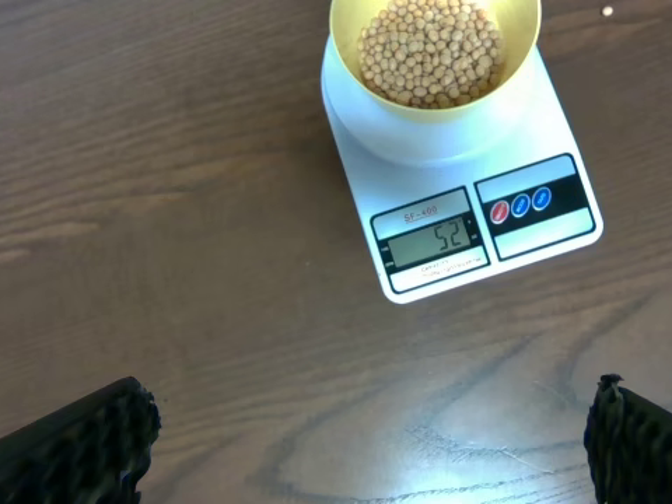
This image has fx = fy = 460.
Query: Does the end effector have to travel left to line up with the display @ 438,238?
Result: No
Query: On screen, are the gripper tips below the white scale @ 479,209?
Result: Yes.
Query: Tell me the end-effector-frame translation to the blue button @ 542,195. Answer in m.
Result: Using the gripper's own axes, the move from the fingertips to the blue button @ 542,195 is 0.110 meters to the right, 0.026 meters down and 0.215 meters forward.
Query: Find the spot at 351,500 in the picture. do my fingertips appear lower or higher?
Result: The fingertips are higher in the picture.
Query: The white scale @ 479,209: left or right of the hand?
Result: Right!
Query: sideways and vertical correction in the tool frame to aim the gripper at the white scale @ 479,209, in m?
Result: To center the white scale @ 479,209 on the tool axis, the gripper moves 0.069 meters to the right and 0.035 meters down.
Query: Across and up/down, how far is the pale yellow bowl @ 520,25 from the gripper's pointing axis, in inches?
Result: It's 3.4 inches to the right and 3.0 inches up.
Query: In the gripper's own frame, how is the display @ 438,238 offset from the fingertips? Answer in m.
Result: Using the gripper's own axes, the move from the fingertips to the display @ 438,238 is 0.042 meters to the right, 0.053 meters down and 0.207 meters forward.
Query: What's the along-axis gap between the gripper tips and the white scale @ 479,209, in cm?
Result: Around 21.3 centimeters to go.
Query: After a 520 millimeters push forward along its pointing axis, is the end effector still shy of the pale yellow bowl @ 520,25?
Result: No
